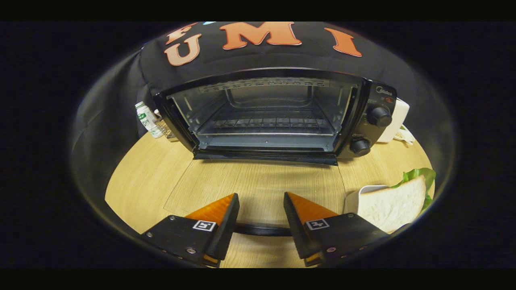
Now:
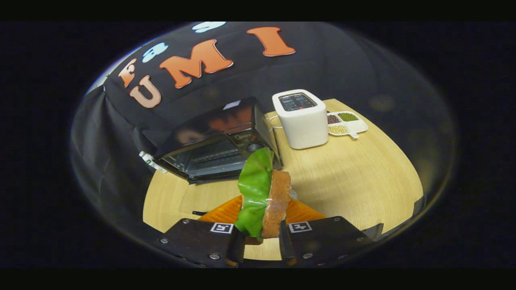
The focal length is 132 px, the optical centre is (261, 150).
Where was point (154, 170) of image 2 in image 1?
[143, 131]
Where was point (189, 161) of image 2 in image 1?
[208, 121]
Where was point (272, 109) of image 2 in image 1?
hidden
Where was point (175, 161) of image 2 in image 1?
[189, 112]
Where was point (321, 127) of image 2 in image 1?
[398, 126]
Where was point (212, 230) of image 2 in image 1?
on the gripper
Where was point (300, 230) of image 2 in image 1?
on the gripper
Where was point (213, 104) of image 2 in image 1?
hidden
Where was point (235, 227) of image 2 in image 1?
on the gripper
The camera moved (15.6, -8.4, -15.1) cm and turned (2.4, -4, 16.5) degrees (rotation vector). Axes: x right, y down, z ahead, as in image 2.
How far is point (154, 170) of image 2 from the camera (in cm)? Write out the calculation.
In image 1: (143, 131)
Lens distortion: too large to triangulate
Depth by eye ≈ 78.9 cm
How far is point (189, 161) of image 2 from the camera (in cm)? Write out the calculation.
In image 1: (208, 121)
Lens distortion: too large to triangulate
Depth by eye ≈ 47.5 cm
